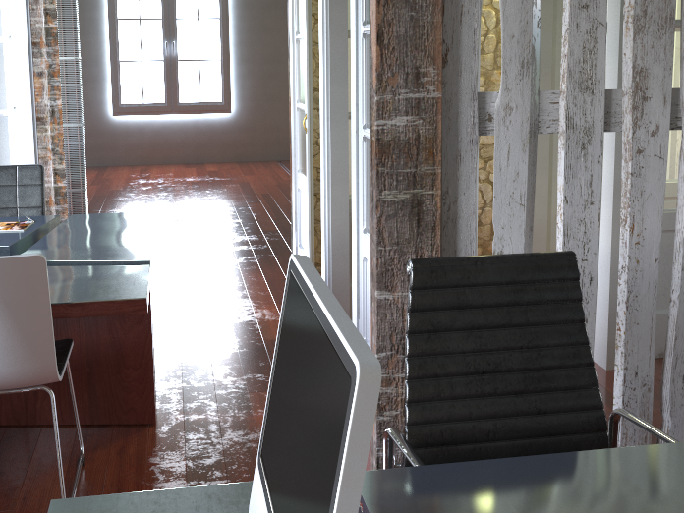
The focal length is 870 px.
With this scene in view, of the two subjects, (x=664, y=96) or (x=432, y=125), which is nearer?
(x=432, y=125)

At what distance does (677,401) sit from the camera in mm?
2660

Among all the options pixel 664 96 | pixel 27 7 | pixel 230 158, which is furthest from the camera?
pixel 230 158

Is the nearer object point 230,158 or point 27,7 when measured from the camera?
point 27,7

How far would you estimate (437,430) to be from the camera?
2.04m

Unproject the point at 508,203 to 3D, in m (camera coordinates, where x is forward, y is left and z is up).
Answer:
(2.41, -0.46, 0.15)

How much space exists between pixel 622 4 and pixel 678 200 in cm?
164

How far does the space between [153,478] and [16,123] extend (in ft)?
9.16

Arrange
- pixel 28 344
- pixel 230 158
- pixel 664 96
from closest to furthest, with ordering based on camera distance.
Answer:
pixel 664 96 → pixel 28 344 → pixel 230 158

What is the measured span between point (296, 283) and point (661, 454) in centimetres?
92

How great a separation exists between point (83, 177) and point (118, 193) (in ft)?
14.0

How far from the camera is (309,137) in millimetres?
5158

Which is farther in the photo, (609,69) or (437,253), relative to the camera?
(609,69)

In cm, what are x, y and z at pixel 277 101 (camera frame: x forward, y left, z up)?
(1187, 89, 214)

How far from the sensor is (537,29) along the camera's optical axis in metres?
2.33

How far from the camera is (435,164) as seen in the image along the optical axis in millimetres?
2302

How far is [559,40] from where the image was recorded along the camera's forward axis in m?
4.80

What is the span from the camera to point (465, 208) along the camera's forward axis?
239 centimetres

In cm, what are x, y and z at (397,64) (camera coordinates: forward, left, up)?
(222, -14, 50)

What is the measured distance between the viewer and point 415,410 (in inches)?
80.3

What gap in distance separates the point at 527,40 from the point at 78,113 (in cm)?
350

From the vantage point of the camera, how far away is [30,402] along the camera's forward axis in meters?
3.59

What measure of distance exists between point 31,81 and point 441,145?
11.6 feet
